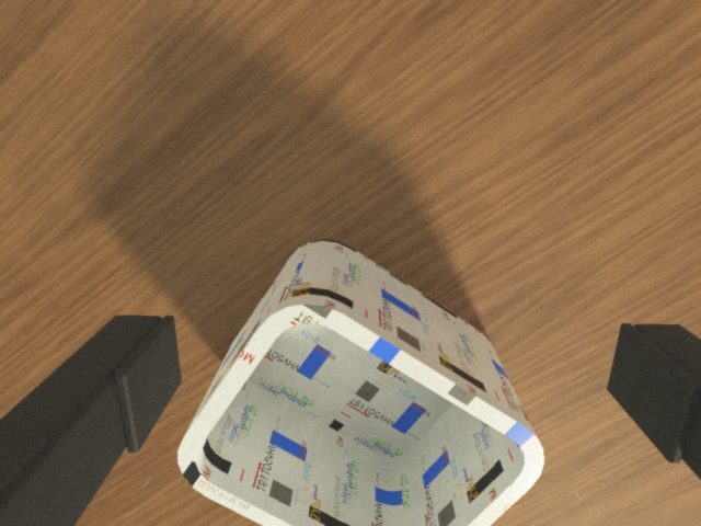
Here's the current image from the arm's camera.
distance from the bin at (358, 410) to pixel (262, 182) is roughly 11.6 cm
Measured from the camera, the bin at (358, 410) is 22.9 cm away.
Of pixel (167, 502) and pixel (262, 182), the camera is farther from pixel (167, 502).
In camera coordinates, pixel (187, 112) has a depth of 18.6 cm.
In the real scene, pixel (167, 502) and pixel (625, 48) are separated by 29.9 cm, point to point.
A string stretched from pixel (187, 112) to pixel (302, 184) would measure 5.2 cm.
